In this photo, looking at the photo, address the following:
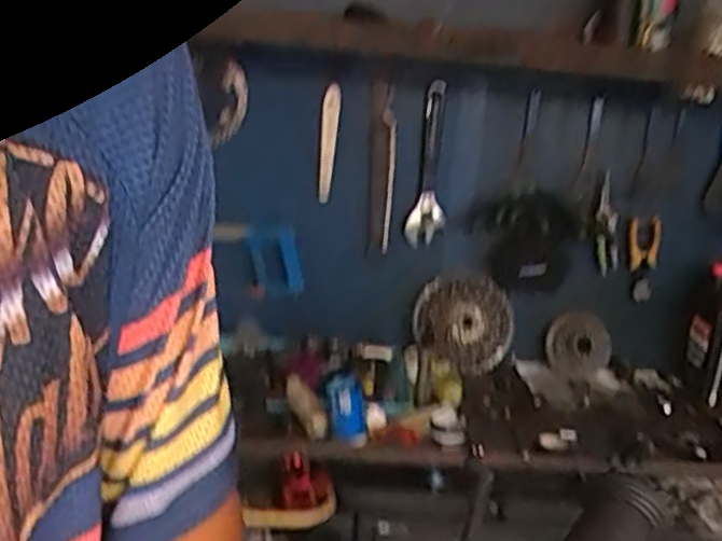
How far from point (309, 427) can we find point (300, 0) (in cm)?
76.3

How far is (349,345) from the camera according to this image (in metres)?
1.476

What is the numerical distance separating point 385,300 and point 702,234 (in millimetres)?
621

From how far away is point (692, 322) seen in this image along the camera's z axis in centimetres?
150.2

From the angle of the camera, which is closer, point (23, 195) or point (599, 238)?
point (23, 195)

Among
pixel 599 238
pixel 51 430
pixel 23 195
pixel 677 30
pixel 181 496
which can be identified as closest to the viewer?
pixel 23 195

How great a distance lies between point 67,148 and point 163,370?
0.409ft

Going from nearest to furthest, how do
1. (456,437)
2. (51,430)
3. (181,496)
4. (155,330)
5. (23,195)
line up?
(23,195), (51,430), (155,330), (181,496), (456,437)

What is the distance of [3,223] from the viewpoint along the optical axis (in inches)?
9.86

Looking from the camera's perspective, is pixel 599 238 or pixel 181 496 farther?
pixel 599 238

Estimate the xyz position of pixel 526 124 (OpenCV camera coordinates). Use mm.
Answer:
(301, -266, 1400)

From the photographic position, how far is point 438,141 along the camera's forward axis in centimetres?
141.3

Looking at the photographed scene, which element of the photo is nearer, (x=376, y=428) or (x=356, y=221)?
(x=376, y=428)

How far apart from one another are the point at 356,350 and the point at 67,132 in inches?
45.81

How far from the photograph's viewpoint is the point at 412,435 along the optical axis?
1.179 metres

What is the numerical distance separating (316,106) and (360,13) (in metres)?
0.178

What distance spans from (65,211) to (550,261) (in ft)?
4.177

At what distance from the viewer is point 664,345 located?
1525 mm

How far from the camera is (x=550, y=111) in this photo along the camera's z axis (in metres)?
1.400

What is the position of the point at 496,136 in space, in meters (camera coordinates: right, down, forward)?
(0.247, -0.245, 1.406)

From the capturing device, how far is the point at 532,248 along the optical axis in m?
1.446

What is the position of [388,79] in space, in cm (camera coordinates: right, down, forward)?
(4.9, -34.1, 137.2)

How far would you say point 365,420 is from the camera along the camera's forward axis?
122.3cm
